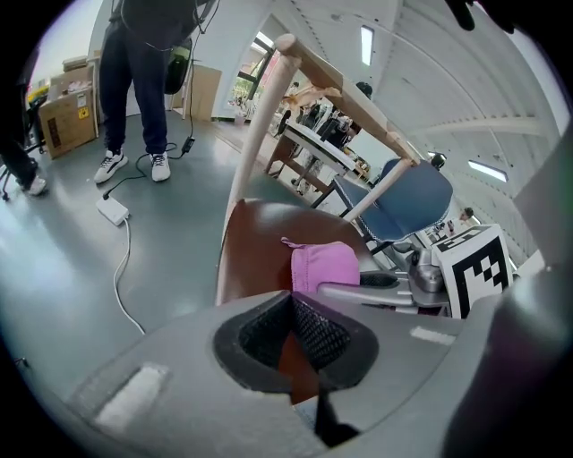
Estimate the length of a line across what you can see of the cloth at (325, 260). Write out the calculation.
True size: about 8.7 cm
Edge pixels: (290, 266), (355, 255)
Size in pixels = sqrt((355 - 290)^2 + (266 - 255)^2) = 66 px
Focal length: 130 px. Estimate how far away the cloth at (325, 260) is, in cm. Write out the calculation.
Depth = focal length * true size / size in pixels = 130 * 8.7 / 66 = 17.1 cm
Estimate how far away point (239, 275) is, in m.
0.164
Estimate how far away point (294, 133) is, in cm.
87.7
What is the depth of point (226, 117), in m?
2.176
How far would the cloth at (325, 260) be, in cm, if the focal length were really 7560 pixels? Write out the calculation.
Depth = focal length * true size / size in pixels = 7560 * 8.7 / 66 = 996.5 cm
